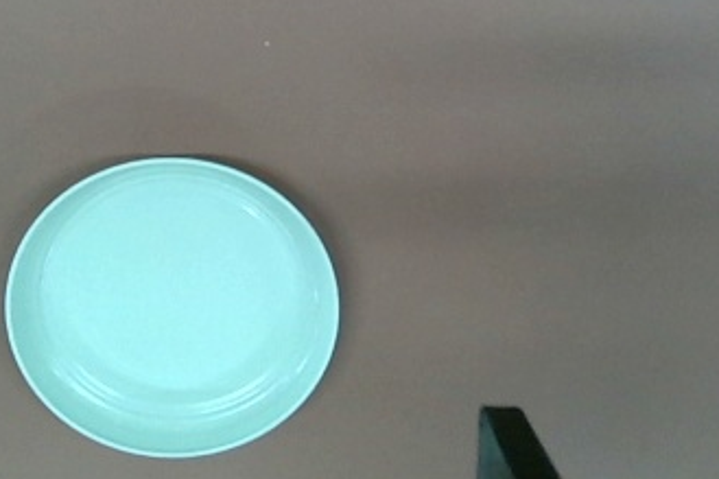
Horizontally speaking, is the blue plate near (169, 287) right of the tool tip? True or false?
false
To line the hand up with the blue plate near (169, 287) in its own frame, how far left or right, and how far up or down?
6.2cm to the left, 8.6cm down
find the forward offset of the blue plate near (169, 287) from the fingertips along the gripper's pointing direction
around 34.9cm
